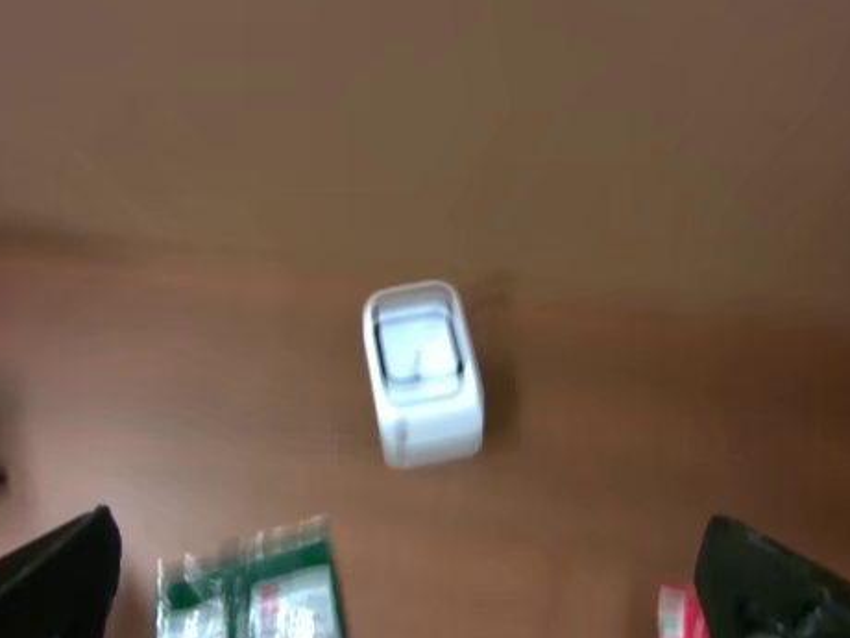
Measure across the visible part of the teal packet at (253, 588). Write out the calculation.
Physical span ≈ 14.5 cm
Endpoints: (159, 588), (339, 588)
Span in the image = 339 - 159 = 180 px
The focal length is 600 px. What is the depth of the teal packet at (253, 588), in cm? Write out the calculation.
Depth = focal length × physical span / span in the image = 600 × 14.5 / 180 = 48.3 cm
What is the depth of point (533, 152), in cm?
53.8
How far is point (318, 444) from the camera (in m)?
0.564
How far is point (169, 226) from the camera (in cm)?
71.2
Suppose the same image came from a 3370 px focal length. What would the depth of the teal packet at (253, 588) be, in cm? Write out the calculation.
Depth = focal length × physical span / span in the image = 3370 × 14.5 / 180 = 271.5 cm
